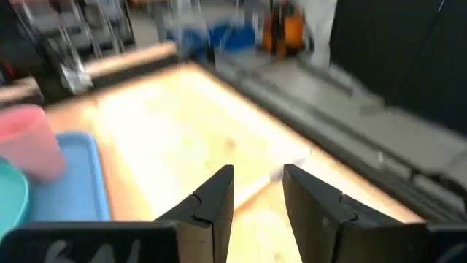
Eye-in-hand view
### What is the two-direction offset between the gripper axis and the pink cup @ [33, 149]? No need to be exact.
Left 0.32 m / down 0.09 m.

